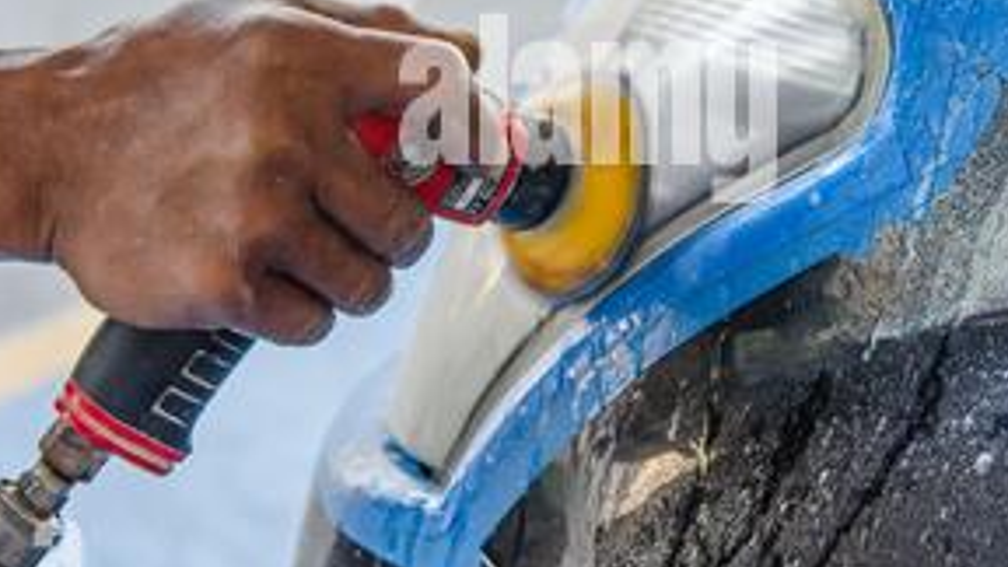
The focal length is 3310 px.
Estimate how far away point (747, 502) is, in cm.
123.6
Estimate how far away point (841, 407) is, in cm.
122.8
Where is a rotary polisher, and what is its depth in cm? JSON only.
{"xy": [187, 369], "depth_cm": 123.4}
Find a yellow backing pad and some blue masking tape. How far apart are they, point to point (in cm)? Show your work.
Yellow backing pad: pixel (586, 197), depth ≈ 127.7 cm
Blue masking tape: pixel (733, 250), depth ≈ 126.2 cm
Difference in the image plane ≈ 5.9 cm
Depth difference = 127.7 - 126.2 = 1.5 cm
Distance = sqrt(difference in the image plane^2 + depth difference^2) = sqrt(5.9^2 + 1.5^2) = 6.1 cm
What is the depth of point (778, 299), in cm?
125.7
